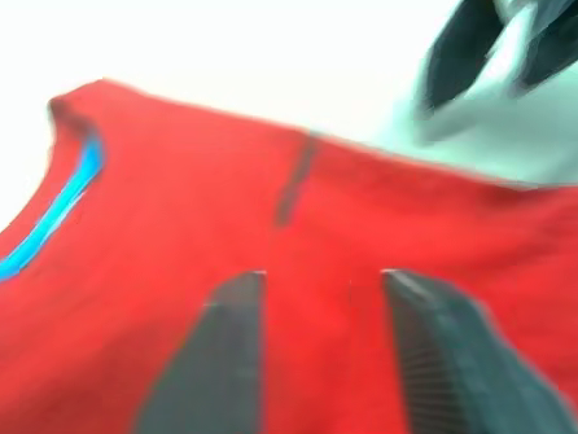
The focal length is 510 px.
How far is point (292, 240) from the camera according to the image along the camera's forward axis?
20.8cm

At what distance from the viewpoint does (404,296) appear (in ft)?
0.280

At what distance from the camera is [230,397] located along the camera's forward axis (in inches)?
2.36

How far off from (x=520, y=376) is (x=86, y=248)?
17.9 centimetres

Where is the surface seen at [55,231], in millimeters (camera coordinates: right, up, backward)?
(-97, -6, -207)

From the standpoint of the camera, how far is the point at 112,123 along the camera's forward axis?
0.254m

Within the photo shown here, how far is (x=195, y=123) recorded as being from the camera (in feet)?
0.843

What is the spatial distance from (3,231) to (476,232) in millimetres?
193

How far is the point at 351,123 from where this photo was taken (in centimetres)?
26.3

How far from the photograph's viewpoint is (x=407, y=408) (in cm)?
8.3

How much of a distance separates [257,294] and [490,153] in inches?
7.81

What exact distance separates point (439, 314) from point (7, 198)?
20.6 centimetres

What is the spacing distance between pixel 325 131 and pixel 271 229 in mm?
66

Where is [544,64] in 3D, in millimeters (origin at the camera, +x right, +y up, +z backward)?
(101, 60, -206)

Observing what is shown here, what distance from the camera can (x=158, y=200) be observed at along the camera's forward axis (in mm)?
222

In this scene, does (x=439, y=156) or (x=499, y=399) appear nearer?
(x=499, y=399)

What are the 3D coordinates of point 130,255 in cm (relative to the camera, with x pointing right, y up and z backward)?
(-6.3, -1.5, -20.0)

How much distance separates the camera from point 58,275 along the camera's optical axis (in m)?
0.193

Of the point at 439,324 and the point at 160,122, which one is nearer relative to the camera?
the point at 439,324

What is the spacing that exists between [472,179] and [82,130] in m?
0.187

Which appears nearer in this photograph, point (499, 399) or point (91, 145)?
point (499, 399)
